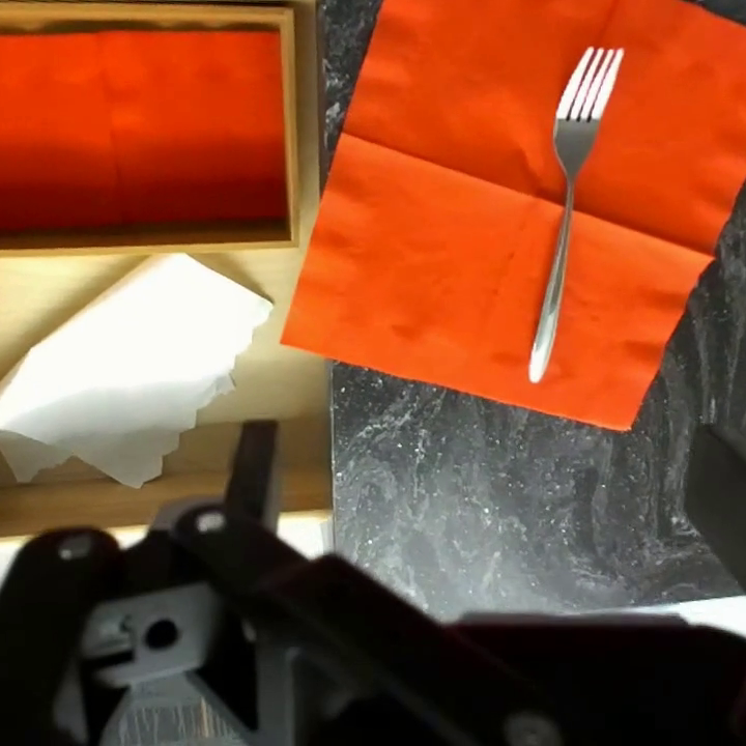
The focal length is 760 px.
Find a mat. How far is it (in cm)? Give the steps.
Pixel: (423, 279)
Edges: (341, 133), (717, 240)
Size in pixels = sqrt((717 - 341)**2 + (240 - 133)**2) = 391 px
Real size ~ 24.0 cm
Distance from the camera = focal length * real size / size in pixels = 760 * 24.0 / 391 = 46.6 cm
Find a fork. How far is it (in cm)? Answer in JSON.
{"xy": [565, 232], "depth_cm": 44.7}
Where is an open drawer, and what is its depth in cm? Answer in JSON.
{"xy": [111, 250], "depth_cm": 51.3}
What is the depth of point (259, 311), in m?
0.598
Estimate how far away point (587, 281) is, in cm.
46.5
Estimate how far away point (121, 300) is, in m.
0.572
